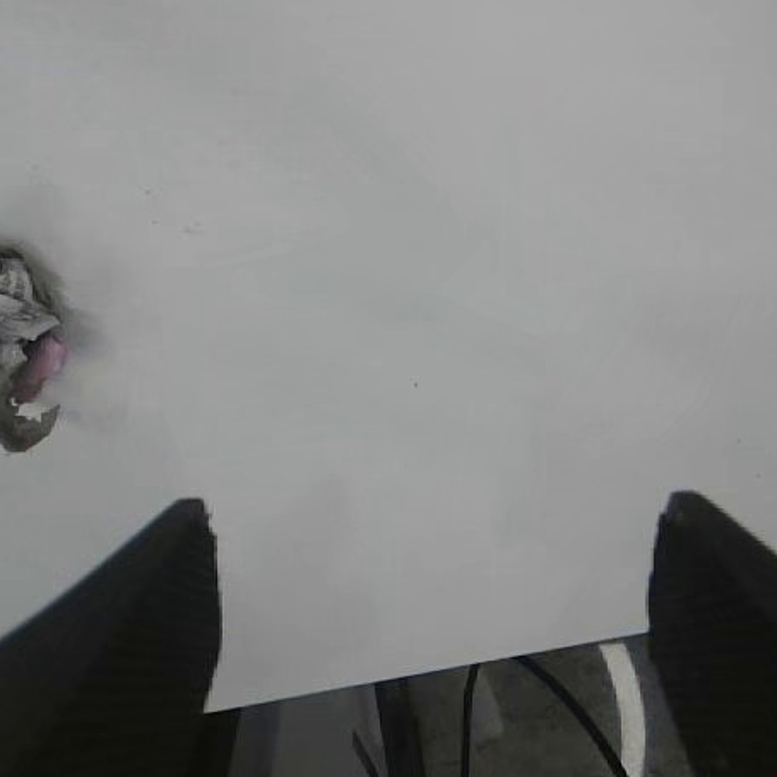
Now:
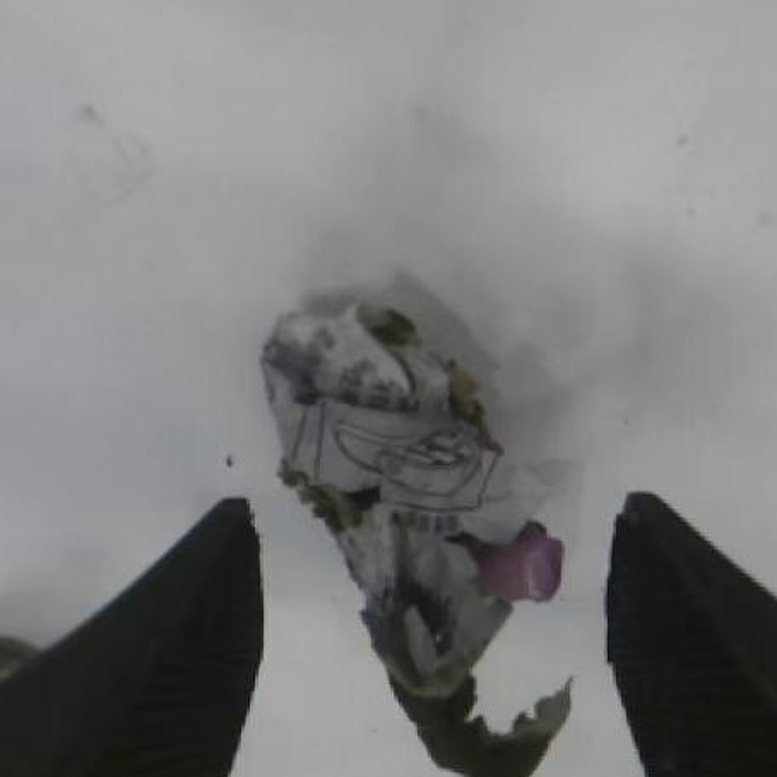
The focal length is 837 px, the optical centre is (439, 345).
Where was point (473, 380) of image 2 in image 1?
[48, 286]
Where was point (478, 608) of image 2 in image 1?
[16, 364]
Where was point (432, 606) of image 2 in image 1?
[2, 369]
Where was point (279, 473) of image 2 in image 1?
out of view
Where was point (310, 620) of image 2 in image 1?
out of view
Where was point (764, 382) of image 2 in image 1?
[195, 306]
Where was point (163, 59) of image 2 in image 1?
out of view
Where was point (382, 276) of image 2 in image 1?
[13, 235]
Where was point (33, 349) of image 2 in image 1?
out of view
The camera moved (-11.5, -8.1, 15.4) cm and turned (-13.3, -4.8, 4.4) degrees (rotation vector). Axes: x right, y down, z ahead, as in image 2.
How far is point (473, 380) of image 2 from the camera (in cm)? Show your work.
In image 1: (48, 286)
Lens distortion: small
Without the rotation = (48, 286) rotated by (13.3, 4.8, -4.4) degrees = (106, 118)
Disparity in x = 106 − 473 = -367 px
Pixels from centre = 106 − 439 = -333 px
Depth = (focal length × move right − pixels from centre × move ahead) ÷ disparity = (837 × (-11.5) − (-333) × 15.4) ÷ (-367) = (-9625.5 − (-5128.2)) ÷ (-367) = -4497.3 ÷ (-367) = 12.3 cm
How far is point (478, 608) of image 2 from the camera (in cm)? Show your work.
In image 1: (16, 364)
Lens distortion: small
Without the rotation = (16, 364) rotated by (13.3, 4.8, -4.4) degrees = (90, 200)
Disparity in y = 200 − 608 = -408 px
Pixels from centre = 200 − 345 = -145 px
Depth = (focal length × move down − pixels from centre × move ahead) ÷ disparity = (837 × (-8.1) − (-145) × 15.4) ÷ (-408) = (-6779.7 − (-2233)) ÷ (-408) = -4546.7 ÷ (-408) = 11.1 cm
